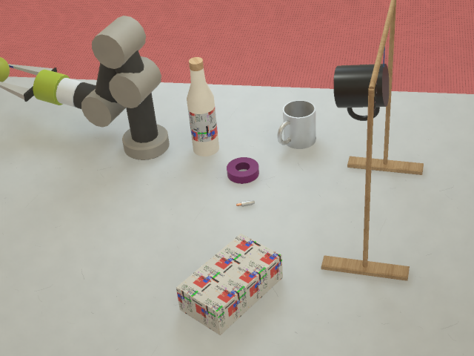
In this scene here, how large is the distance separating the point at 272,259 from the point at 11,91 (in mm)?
807

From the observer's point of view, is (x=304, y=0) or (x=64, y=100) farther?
(x=304, y=0)

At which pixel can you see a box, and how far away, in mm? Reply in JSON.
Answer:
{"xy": [229, 283], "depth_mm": 1415}

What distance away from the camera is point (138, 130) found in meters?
1.795

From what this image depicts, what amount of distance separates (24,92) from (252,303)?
2.597 ft

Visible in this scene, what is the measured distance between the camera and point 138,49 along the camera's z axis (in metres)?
1.711

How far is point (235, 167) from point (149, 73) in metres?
0.276

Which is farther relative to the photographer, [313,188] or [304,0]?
[304,0]

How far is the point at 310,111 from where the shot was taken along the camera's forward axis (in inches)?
71.62

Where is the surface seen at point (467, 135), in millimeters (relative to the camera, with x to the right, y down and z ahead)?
(520, -96, 1808)

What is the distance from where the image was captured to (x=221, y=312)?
1375 mm

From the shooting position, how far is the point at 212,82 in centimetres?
344.6

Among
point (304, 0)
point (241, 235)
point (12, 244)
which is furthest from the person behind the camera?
point (304, 0)

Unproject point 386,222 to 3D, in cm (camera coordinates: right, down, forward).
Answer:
(29.9, 8.9, 159.9)

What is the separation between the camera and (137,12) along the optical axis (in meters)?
4.024

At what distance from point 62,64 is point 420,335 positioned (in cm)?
266.7

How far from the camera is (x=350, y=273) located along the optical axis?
1.494 m

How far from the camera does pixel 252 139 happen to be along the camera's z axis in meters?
1.858
